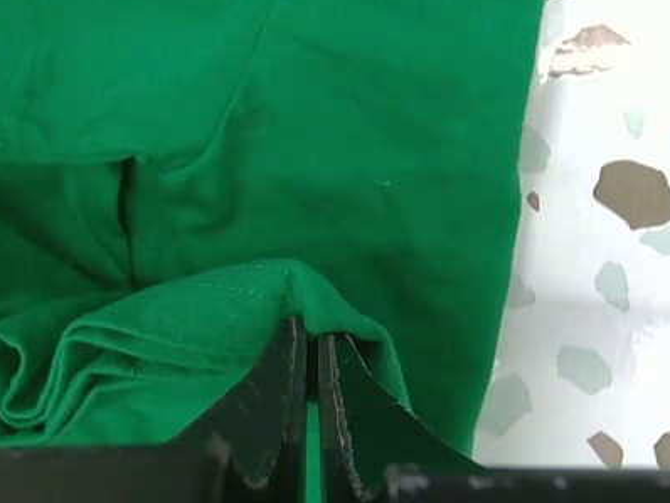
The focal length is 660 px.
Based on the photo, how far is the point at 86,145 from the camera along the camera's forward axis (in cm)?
18.9

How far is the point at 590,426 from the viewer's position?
0.186 meters

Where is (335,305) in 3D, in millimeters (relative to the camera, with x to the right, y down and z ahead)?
(0, 12, 143)

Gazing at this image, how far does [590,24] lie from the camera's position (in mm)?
167

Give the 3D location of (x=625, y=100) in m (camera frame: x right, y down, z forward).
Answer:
(0.073, -0.038, 0.168)

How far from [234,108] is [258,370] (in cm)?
9.1

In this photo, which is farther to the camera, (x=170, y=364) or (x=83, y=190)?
(x=83, y=190)

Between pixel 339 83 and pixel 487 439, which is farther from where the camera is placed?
pixel 487 439

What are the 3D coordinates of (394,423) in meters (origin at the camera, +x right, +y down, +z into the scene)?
(0.008, 0.023, 0.088)

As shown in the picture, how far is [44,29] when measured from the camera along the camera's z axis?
0.657ft

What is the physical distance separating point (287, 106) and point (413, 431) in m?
0.114

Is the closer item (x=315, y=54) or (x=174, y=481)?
(x=174, y=481)

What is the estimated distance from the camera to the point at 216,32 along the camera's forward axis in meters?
0.177

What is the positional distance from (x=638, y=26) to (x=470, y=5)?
42 millimetres

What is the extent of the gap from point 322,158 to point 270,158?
0.015 meters

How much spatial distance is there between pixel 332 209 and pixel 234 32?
5.4 centimetres

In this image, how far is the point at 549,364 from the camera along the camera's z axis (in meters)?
0.187

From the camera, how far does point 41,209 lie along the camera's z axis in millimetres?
210

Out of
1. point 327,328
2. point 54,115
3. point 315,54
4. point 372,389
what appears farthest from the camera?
point 54,115

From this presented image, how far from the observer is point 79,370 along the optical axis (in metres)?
0.161

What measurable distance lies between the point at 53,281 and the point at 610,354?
165 millimetres

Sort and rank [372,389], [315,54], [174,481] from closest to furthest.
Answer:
[174,481] < [372,389] < [315,54]

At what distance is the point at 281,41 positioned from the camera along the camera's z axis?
0.563 feet
